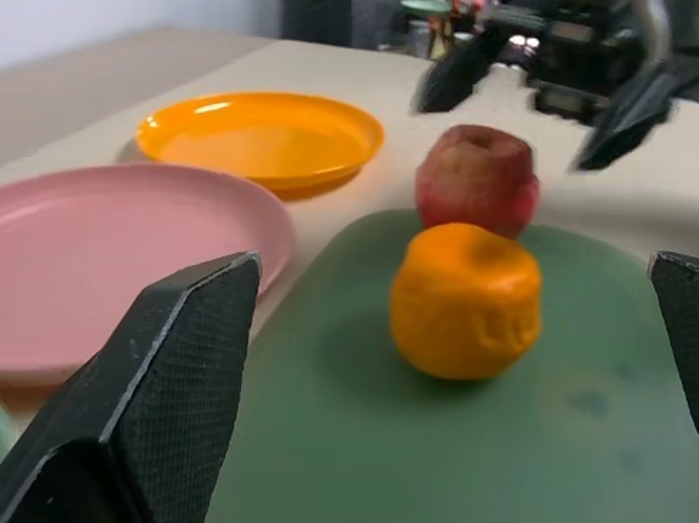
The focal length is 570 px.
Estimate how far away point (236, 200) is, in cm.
35.3
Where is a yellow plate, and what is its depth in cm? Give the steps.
Pixel: (287, 141)
Edge pixels: (137, 141), (381, 141)
Size in the image = 381 − 137 = 244 px
Physical size ≈ 19.0 cm
Depth = focal length × physical size / size in the image = 570 × 19.0 / 244 = 44.4 cm
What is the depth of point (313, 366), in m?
0.251
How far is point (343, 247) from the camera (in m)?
0.341
